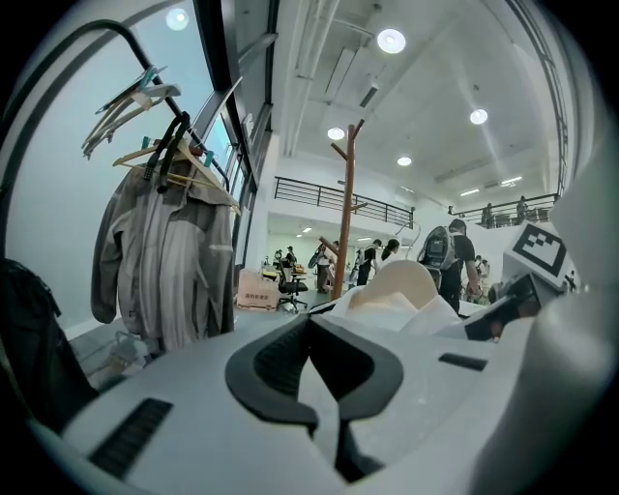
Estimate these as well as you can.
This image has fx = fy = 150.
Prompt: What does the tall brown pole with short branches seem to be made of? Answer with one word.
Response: Wood

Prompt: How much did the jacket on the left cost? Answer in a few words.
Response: Can't tell from the photo.

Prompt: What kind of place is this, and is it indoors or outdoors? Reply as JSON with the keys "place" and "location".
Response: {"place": "large open room with a high ceiling and an upper level", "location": "indoors"}

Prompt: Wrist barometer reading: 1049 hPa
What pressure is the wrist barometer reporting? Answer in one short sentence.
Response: The wrist barometer reports 1049 hPa.

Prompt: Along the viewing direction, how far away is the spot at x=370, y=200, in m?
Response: 5.05 m

